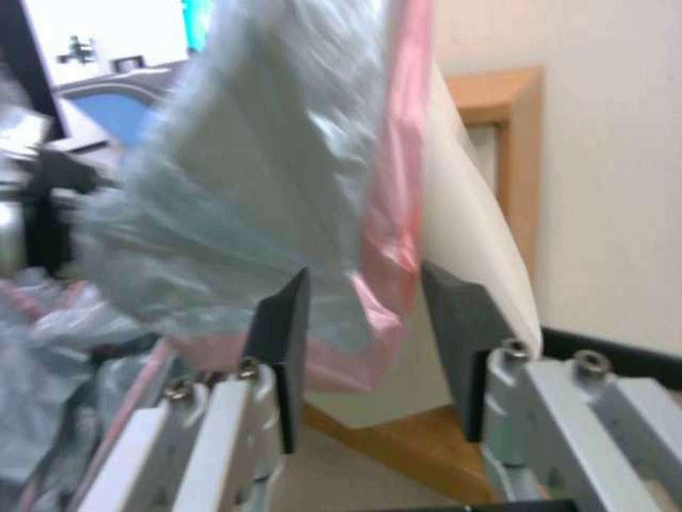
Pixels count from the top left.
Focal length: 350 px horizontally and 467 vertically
The distance between the lens and the spot at pixel (x=305, y=457) is 25.4 inches.
By my estimate, the spot at pixel (x=637, y=41) is 21.7 inches from the camera.
The distance between the lens and the spot at pixel (x=663, y=299) is 25.4 inches.
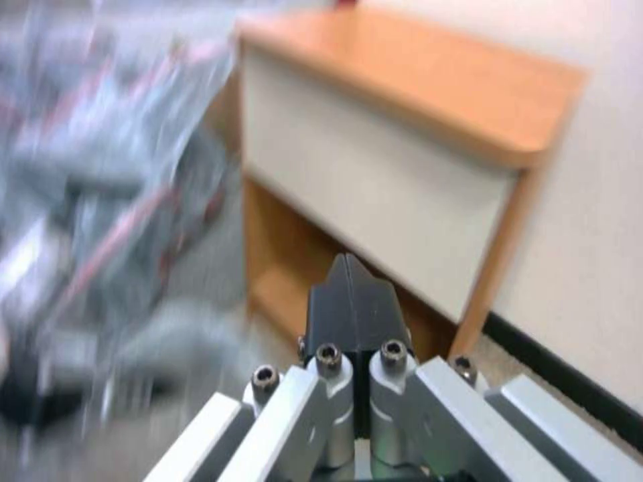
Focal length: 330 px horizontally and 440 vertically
The distance between the lens and the spot at pixel (x=267, y=136) is 19.5 inches.
By my estimate, the spot at pixel (x=27, y=98) is 29.5 inches from the camera.
The distance between the lens and the spot at pixel (x=30, y=297) is 23.5 inches.
